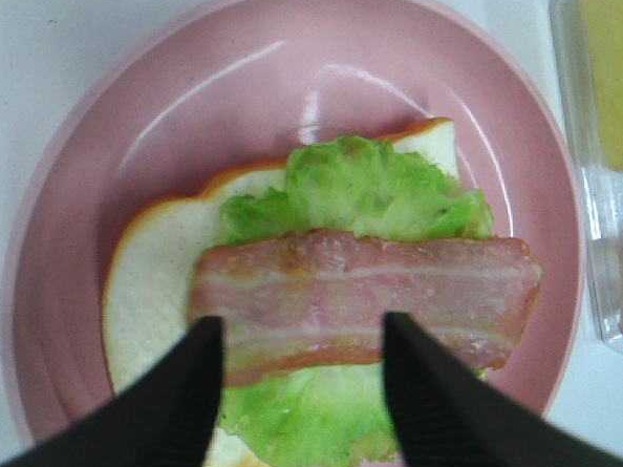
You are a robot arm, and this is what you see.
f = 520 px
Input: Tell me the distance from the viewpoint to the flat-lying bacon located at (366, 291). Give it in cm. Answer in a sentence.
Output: The distance from the camera to the flat-lying bacon located at (366, 291) is 16.8 cm.
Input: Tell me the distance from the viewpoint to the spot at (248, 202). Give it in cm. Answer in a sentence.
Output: The distance from the camera to the spot at (248, 202) is 15.7 cm.
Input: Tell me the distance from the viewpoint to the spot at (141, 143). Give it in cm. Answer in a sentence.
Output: The distance from the camera to the spot at (141, 143) is 16.0 cm.
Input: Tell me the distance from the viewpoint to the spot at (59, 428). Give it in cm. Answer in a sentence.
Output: The distance from the camera to the spot at (59, 428) is 15.4 cm.
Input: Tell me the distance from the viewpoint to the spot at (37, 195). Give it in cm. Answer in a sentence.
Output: The distance from the camera to the spot at (37, 195) is 13.7 cm.
